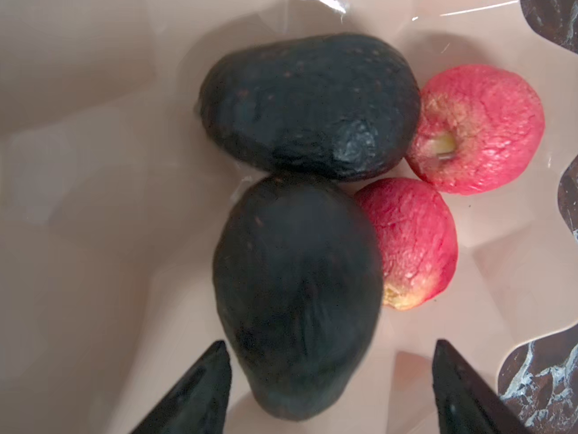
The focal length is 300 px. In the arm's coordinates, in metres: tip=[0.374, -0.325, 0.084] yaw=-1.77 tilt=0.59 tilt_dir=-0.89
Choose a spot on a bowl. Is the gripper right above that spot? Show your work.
Bowl: at (81, 20)
Spot straight below the gripper: (328, 360)
Gap right in the picture: about -0.066 m
Gap up in the picture: about 0.095 m
Picture right, in the arm's axes = (cos(yaw), sin(yaw)) = (cos(-1.77), sin(-1.77)) = (-0.198, -0.980)
Picture up, in the arm's axes = (-sin(yaw), cos(yaw)) = (0.980, -0.198)
Move = gap right * picture right + gap up * picture up = -0.066 * (-0.198, -0.980) + 0.095 * (0.980, -0.198) = (0.106, 0.046) m
Target = tip + move = (0.374, -0.325) + (0.106, 0.046) = (0.480, -0.279) m
Distance to move = sqrt(0.106^2 + 0.046^2) = 0.116 m
Lined up (within 0.02 m)? 0.116 >= 0.02, so no
